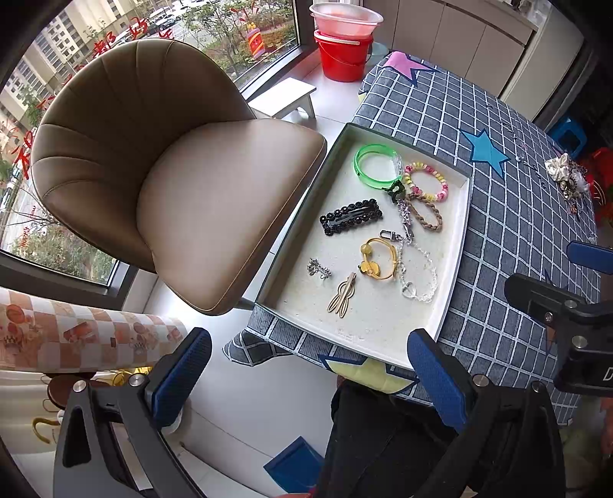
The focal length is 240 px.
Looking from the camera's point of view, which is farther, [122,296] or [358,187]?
[122,296]

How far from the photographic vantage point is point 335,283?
287 millimetres

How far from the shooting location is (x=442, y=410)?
67 millimetres

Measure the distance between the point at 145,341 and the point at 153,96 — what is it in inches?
27.30

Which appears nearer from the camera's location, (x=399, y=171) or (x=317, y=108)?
(x=399, y=171)

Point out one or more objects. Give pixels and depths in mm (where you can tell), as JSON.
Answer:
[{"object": "brown padded chair", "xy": [169, 161], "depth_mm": 513}, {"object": "shallow white tray", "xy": [458, 238], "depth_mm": 277}, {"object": "red bucket", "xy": [345, 58]}, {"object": "white stool", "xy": [287, 96], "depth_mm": 859}]

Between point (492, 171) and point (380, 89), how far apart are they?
272 mm

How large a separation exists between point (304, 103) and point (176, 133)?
698mm

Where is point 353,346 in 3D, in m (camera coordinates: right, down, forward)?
(0.052, 0.100, 0.266)

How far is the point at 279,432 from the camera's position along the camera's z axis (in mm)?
732

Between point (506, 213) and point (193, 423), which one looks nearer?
point (506, 213)

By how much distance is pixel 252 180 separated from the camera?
0.47 metres

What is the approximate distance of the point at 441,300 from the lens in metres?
0.26

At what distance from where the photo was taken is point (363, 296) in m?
0.28

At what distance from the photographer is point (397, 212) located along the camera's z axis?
0.30 metres

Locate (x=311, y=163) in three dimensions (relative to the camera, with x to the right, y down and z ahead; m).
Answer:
(0.004, -0.214, 0.481)

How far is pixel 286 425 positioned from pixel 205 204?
31.55 inches

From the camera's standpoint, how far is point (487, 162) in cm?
32.4
